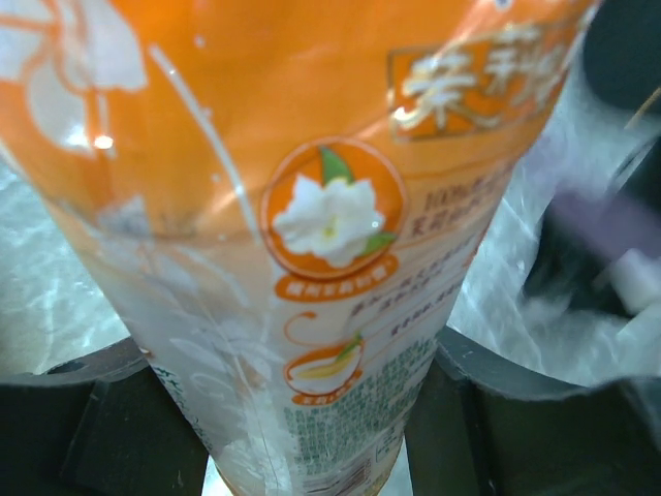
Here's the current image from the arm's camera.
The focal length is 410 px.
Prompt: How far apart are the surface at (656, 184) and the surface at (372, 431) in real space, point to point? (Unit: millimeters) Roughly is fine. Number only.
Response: 199

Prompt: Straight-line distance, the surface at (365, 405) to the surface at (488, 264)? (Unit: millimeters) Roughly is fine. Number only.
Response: 304

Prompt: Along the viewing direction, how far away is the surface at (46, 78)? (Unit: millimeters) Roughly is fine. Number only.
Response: 39

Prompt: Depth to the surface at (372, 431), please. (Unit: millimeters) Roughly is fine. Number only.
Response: 85

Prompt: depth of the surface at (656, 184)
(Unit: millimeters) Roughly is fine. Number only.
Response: 195

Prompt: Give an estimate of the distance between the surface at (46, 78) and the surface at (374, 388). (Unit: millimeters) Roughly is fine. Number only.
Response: 63

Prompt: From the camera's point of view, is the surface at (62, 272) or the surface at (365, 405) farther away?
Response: surface at (62, 272)

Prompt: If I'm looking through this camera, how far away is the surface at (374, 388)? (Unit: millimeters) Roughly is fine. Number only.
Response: 72

